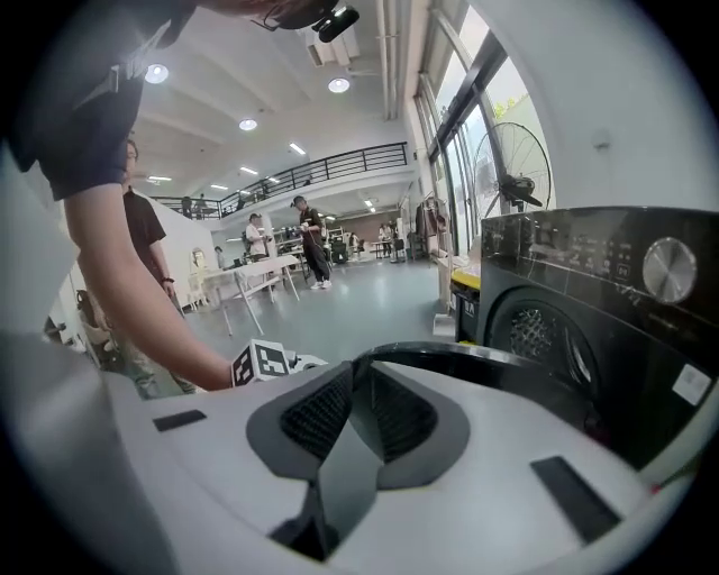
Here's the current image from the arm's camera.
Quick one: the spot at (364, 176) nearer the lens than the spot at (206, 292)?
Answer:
No.
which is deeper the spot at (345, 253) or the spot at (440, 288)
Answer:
The spot at (345, 253).
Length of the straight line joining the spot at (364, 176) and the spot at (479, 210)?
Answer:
About 3.81 meters.
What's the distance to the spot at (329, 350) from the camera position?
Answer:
About 1.39 meters.
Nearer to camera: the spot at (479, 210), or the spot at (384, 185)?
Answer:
The spot at (479, 210).
